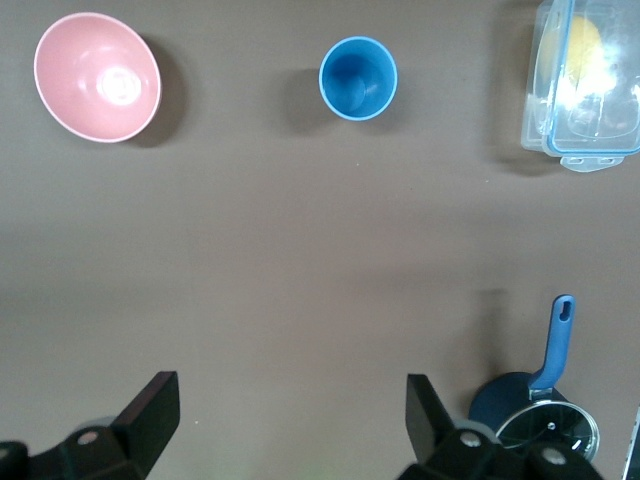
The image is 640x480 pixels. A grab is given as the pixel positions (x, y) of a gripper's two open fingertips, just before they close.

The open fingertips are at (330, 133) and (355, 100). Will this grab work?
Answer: Yes

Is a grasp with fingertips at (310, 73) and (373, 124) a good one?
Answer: Yes

